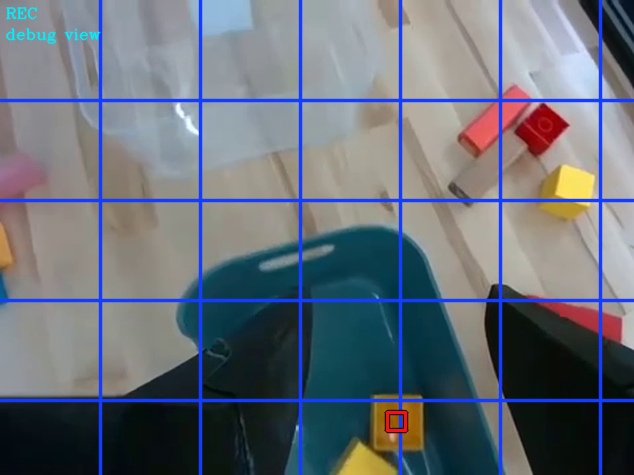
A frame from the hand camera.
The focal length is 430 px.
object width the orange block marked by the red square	33 mm
